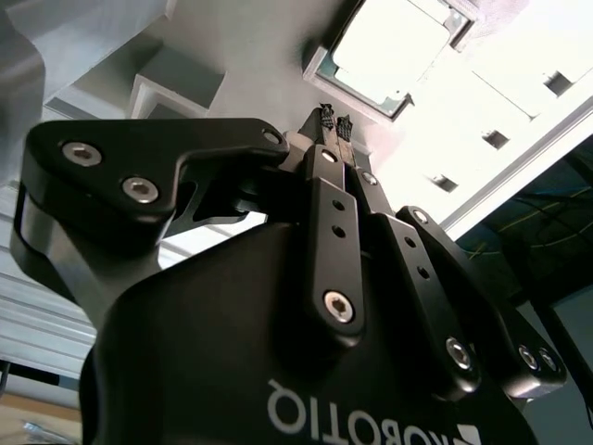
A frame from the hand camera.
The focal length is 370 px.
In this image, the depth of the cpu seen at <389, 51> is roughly 17.1 cm.
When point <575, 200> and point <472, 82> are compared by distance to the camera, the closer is point <472, 82>.
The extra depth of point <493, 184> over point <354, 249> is 15.3 cm.
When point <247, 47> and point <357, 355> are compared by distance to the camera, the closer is point <357, 355>.
